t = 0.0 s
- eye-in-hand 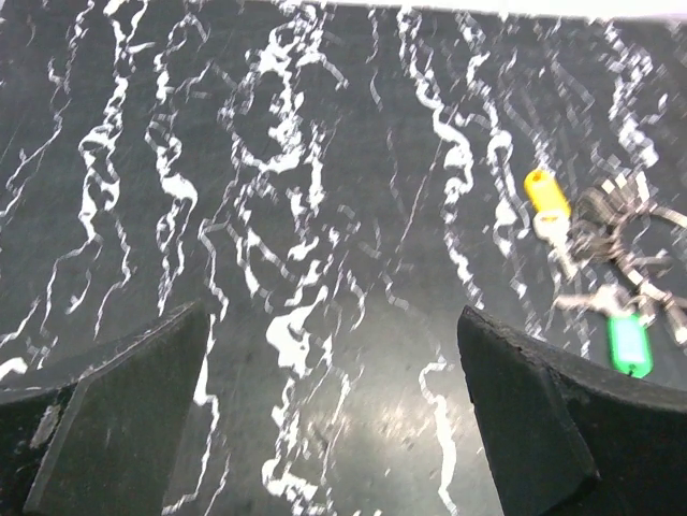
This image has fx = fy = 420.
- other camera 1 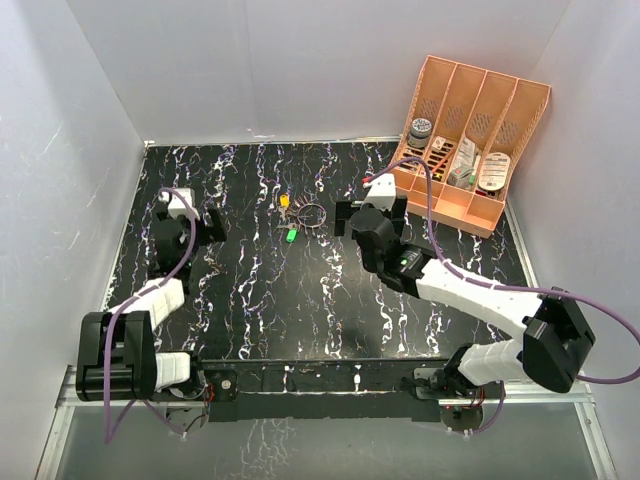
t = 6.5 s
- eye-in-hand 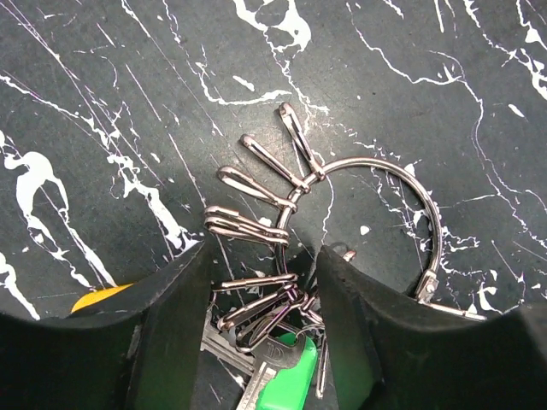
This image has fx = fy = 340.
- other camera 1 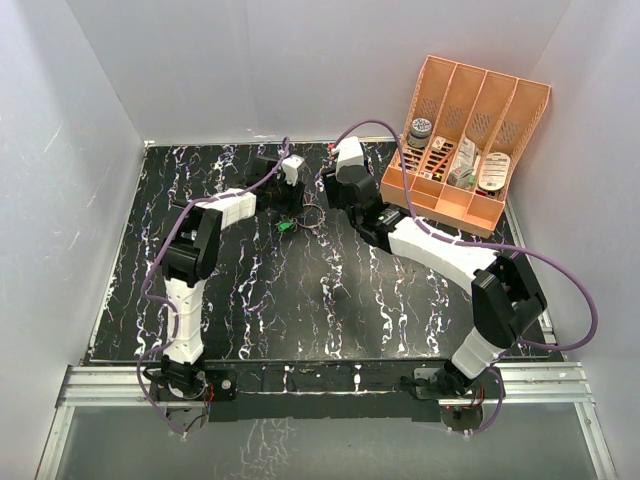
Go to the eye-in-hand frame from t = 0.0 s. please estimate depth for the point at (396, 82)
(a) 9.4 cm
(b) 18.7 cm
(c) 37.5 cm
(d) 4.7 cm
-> (c) 37.5 cm
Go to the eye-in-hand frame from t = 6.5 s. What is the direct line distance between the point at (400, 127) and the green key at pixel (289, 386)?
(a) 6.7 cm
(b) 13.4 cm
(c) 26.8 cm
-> (b) 13.4 cm
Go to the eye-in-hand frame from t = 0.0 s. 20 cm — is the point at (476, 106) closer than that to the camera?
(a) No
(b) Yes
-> (a) No
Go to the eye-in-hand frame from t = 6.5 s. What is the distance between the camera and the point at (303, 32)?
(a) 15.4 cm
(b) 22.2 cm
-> (a) 15.4 cm
